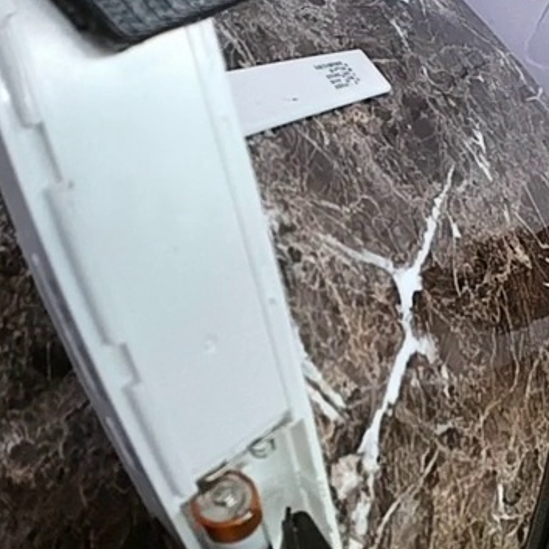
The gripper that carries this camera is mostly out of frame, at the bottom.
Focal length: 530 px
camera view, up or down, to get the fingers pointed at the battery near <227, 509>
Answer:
Up.
